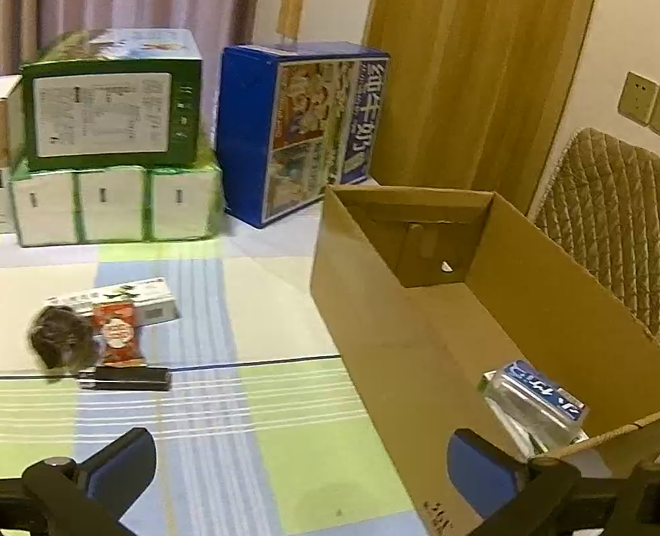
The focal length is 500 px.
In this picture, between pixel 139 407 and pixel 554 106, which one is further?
pixel 554 106

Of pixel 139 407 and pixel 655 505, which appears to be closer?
pixel 655 505

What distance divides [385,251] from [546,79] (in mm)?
662

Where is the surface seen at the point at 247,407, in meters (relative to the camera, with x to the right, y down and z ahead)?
(-0.068, 0.115, 0.396)

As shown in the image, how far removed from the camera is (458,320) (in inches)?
21.70

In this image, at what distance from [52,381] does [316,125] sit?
17.86 inches

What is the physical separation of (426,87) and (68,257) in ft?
2.132

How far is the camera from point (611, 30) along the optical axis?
819mm

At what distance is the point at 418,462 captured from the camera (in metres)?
0.331

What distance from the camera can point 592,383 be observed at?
1.382 ft

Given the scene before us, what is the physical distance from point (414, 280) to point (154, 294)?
0.295 metres

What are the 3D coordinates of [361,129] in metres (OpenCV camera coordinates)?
(0.051, -0.218, 0.756)

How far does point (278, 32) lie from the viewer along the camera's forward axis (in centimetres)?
110.0

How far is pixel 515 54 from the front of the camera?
0.861 m

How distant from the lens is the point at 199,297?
506mm

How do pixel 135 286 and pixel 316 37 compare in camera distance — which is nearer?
pixel 135 286

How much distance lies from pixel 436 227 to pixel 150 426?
36.3 cm

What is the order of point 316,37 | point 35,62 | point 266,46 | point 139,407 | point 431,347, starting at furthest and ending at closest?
point 316,37, point 266,46, point 35,62, point 139,407, point 431,347

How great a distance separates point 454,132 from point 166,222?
593 millimetres

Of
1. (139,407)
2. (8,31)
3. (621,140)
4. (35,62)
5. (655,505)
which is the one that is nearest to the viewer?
(655,505)

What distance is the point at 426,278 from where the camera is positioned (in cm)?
58.7

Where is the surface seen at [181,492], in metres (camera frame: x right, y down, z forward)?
(-0.105, 0.158, 0.315)

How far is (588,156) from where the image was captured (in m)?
0.866
